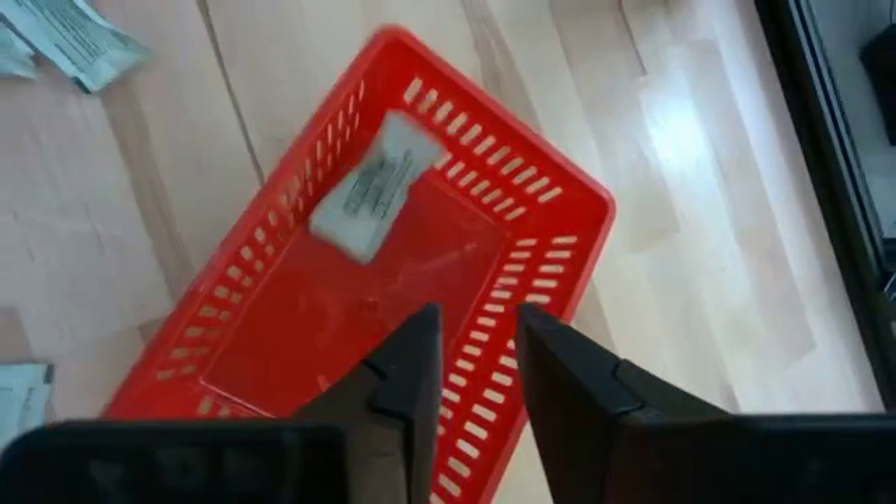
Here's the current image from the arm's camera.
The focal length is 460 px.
wrist cam up-down from the tool axis to the red basket at x=569, y=189 - 1.4 centimetres up
the red basket at x=569, y=189 distance along gripper axis - 8.5 centimetres
lateral gap from the fingertips to the red basket at x=569, y=189 - 3.9 centimetres to the right
